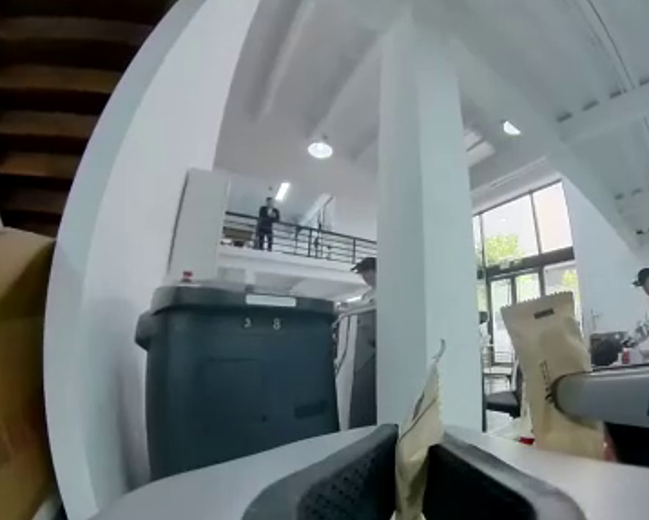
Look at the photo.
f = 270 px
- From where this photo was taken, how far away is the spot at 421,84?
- 0.8 meters.
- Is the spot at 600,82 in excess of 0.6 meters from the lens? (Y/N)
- Y.
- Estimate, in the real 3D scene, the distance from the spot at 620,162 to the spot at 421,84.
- 2.7 meters.
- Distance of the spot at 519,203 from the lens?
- 5.2 meters.
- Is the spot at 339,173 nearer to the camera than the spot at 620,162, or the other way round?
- The spot at 620,162.
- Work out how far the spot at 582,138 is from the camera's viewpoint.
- 1.5 meters.
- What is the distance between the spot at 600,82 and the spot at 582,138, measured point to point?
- 0.5 meters.
